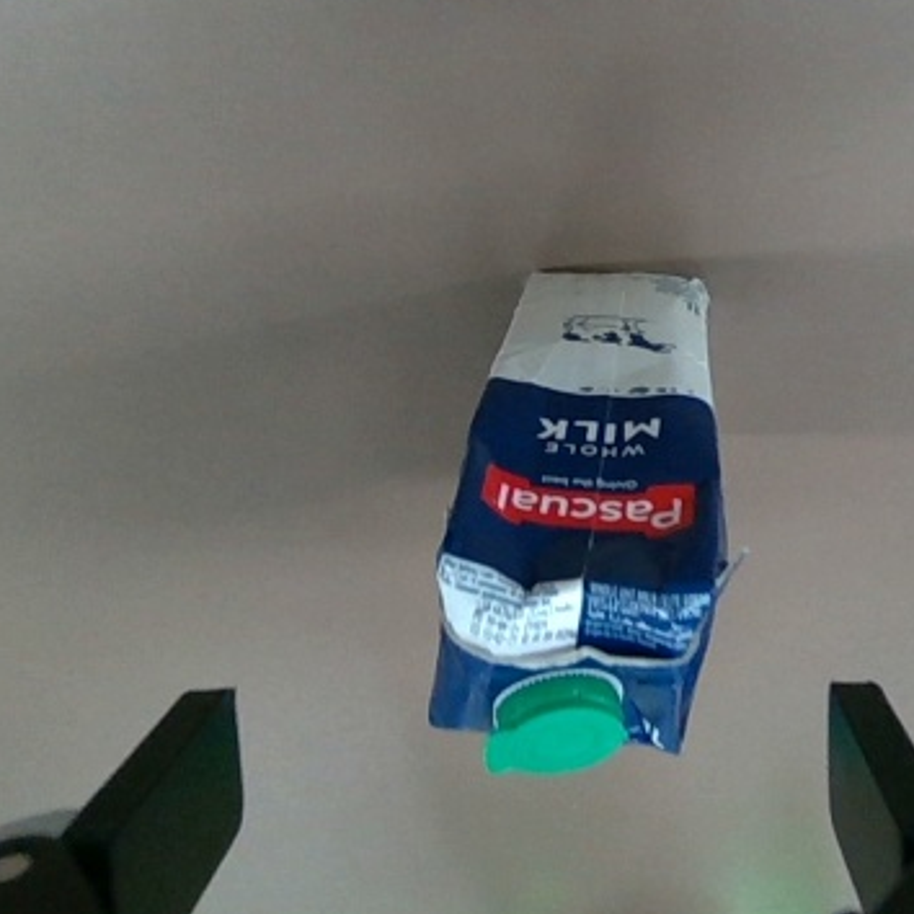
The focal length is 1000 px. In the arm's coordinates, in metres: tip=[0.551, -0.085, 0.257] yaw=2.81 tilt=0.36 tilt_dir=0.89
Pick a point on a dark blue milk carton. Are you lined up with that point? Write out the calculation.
Dark blue milk carton: at (584, 566)
Where the gripper would land: (647, 202)
Gap right in the picture ≈ -0.001 m
Gap up in the picture ≈ -0.027 m
Picture right, in the arm's axes = (cos(yaw), sin(yaw)) = (cos(2.81), sin(2.81)) = (-0.946, 0.326)
Picture up, in the arm's axes = (-sin(yaw), cos(yaw)) = (-0.326, -0.946)
Move = gap right · picture right + gap up · picture up = -0.001 · (-0.946, 0.326) + (-0.027) · (-0.326, -0.946) = (0.010, 0.025) m
Target = tip + move = (0.551, -0.085) + (0.010, 0.025) = (0.561, -0.060) m
Length of the move = √(0.010² + 0.025²) = 0.027 m
Lined up (within 0.02 m)? 0.027 ≥ 0.02, so no
